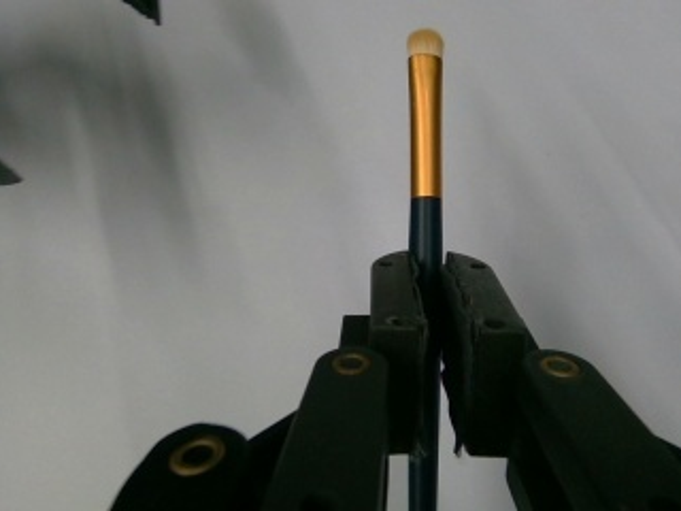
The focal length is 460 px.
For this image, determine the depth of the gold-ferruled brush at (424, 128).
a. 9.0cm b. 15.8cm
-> a
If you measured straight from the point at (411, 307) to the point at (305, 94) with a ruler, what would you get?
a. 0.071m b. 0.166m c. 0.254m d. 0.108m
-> b
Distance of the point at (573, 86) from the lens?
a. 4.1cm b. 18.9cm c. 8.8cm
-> b
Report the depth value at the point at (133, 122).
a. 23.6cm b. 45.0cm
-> a
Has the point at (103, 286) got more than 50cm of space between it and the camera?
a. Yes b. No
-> b
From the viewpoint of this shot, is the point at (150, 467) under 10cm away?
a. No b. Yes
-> b
